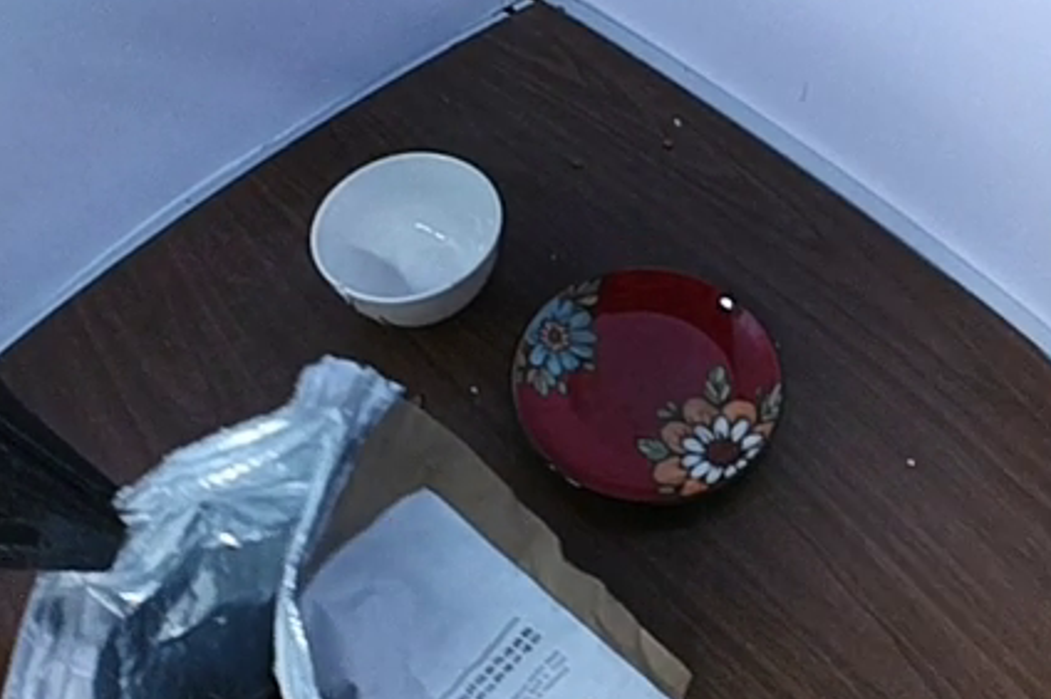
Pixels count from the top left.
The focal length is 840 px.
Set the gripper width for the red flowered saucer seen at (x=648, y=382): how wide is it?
6.2 in
